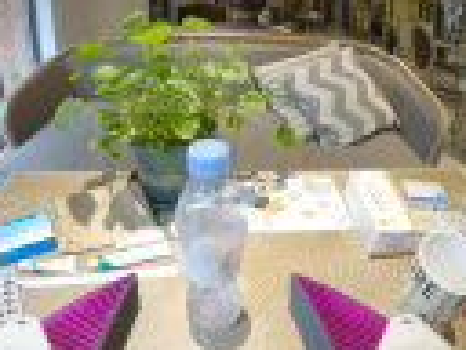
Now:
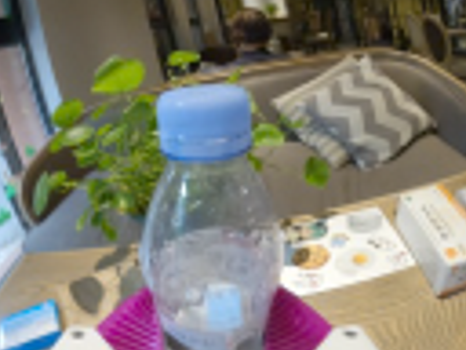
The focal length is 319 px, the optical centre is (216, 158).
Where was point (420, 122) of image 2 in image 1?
[386, 118]
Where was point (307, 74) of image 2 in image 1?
[291, 51]
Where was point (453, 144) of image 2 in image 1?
[412, 145]
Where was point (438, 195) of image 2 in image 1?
[382, 179]
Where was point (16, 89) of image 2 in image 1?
[12, 15]
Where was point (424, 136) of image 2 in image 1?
[386, 132]
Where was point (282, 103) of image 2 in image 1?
[262, 72]
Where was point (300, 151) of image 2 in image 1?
[274, 119]
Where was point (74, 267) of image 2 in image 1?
[61, 186]
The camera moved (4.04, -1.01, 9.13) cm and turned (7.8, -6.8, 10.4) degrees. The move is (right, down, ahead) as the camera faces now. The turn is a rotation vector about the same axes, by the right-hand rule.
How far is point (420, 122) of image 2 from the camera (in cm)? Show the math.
Same point in image 1: (386, 118)
Lens distortion: too large to triangulate
Depth ~ 103.8 cm
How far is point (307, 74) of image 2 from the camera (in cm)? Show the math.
Same point in image 1: (291, 51)
Lens distortion: too large to triangulate
Depth ~ 132.7 cm
